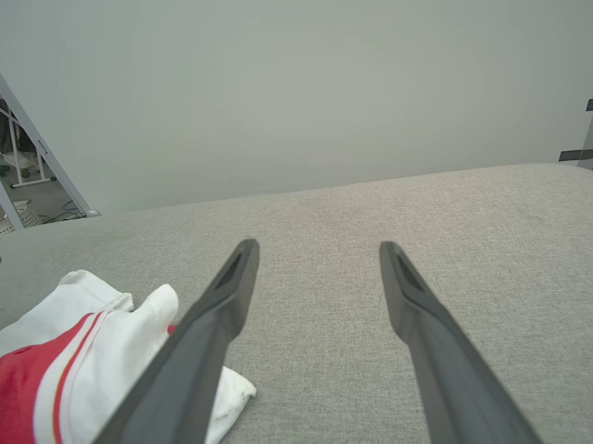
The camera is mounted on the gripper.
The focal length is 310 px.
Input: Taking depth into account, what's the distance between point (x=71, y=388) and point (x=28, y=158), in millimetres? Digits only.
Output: 2716
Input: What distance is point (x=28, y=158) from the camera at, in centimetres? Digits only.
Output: 216.1
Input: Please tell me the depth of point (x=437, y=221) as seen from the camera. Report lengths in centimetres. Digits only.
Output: 32.3
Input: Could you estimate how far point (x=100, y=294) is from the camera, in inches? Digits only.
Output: 12.7
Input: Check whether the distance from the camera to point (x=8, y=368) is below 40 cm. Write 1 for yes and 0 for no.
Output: 1
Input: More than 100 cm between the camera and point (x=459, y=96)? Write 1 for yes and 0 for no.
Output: 0
